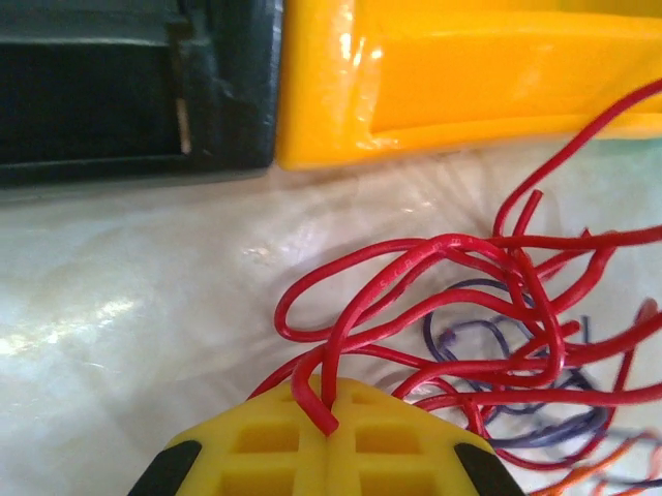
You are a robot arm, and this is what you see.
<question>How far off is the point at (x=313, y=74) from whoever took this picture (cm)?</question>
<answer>6.2 centimeters</answer>
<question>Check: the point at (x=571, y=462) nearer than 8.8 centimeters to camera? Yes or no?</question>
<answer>No</answer>
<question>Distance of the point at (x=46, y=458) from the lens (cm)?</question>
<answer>8.8 centimeters</answer>
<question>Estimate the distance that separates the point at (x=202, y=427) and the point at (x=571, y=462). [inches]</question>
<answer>5.0 inches</answer>
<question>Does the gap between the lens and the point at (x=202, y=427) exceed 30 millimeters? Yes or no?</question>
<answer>Yes</answer>
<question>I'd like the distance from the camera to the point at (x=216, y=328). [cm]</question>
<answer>10.0 centimeters</answer>
